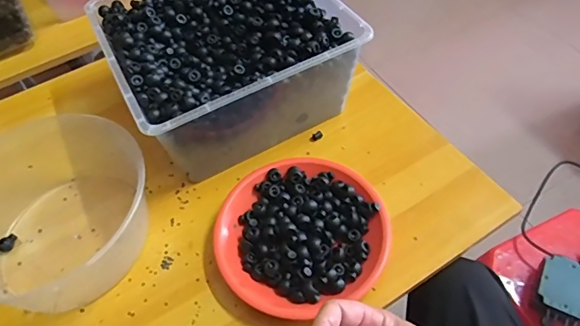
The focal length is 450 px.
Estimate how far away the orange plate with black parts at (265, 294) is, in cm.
52.4
